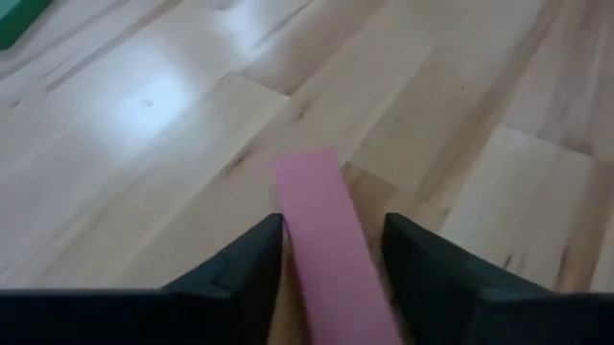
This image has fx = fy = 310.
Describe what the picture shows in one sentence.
A long pink block lies on a light wood-plank surface between two dark gripper fingers.
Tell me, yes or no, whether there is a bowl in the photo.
No, there isn't.
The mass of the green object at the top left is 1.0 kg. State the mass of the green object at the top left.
The green object's mass is 1.0 kg.
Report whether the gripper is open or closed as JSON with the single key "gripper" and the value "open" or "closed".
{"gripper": "open"}
